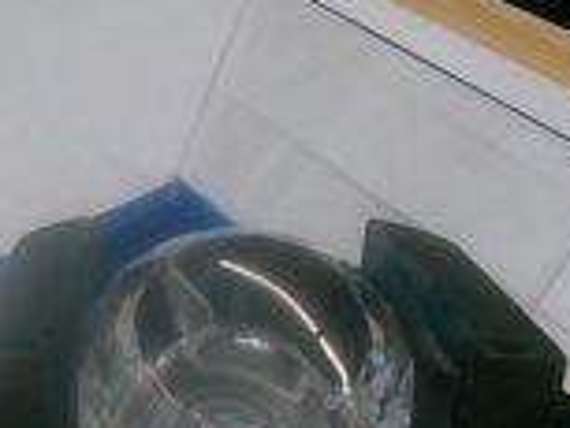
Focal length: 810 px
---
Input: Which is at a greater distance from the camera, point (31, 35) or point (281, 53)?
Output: That's point (31, 35).
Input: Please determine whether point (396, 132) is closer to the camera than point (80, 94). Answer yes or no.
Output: Yes
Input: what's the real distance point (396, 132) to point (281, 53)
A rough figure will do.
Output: It comes to 5 cm.
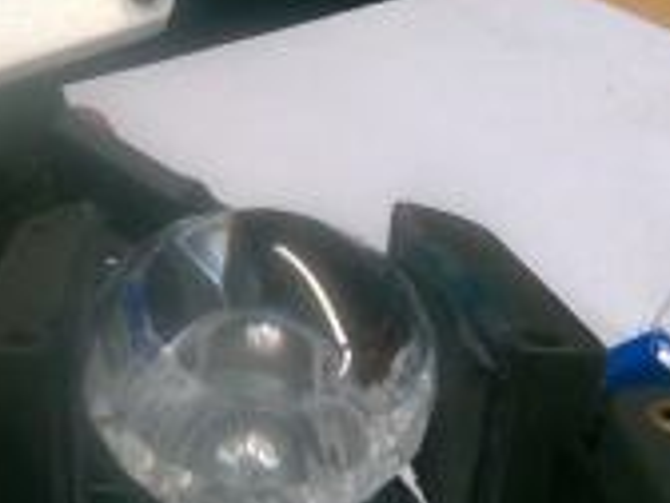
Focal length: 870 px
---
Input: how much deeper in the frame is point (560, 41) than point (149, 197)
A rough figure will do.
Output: Around 37 cm, I think.
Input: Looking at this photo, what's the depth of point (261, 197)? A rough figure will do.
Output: About 40 cm.
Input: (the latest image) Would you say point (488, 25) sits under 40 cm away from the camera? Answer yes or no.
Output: No
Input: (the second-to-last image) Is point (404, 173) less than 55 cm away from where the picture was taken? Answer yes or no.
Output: Yes
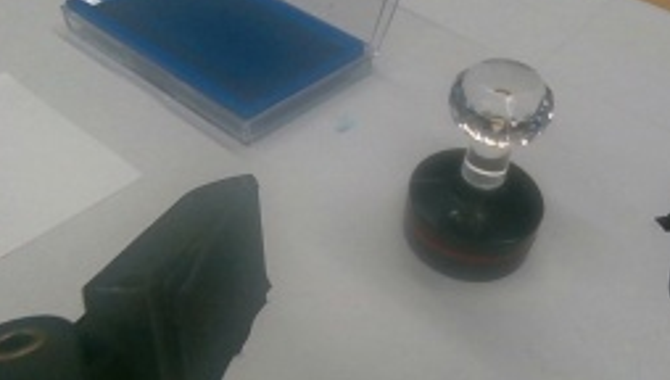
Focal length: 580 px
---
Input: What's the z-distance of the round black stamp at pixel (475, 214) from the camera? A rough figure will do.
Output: That's 20 cm.
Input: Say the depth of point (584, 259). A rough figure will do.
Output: Maybe 22 cm.
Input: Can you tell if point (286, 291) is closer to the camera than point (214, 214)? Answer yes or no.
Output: No
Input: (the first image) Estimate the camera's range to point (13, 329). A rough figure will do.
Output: It's roughly 8 cm from the lens.
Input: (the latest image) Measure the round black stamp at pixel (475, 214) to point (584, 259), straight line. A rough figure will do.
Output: 6 cm
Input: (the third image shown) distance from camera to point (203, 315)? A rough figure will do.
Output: I'd say 8 cm.
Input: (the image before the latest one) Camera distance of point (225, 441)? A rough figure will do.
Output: Approximately 7 cm.
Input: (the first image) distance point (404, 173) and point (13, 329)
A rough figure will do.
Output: About 20 cm apart.
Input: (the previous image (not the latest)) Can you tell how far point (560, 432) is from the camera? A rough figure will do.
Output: Around 8 cm.
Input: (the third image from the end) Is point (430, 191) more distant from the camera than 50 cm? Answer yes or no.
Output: No
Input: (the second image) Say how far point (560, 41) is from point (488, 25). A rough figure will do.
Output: roughly 4 cm
